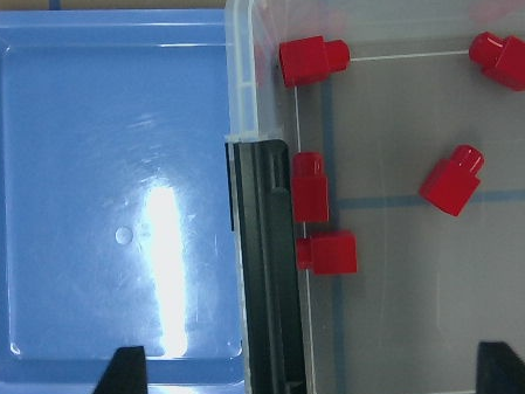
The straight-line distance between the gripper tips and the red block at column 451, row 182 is 320 millimetres.
